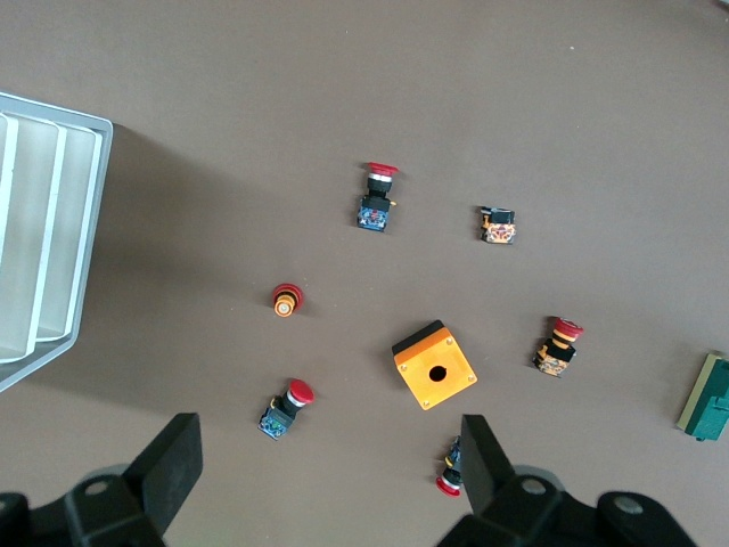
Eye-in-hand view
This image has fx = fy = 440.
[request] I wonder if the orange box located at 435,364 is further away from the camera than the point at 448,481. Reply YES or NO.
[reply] NO
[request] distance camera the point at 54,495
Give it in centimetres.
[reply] I'd estimate 60.9 cm.
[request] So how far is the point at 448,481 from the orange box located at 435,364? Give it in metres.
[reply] Approximately 0.202 m.
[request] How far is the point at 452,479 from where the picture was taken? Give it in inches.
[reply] Roughly 24.5 in.
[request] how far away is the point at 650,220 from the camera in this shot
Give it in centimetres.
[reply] Close to 58.3 cm.
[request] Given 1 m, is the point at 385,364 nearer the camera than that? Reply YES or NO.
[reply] YES
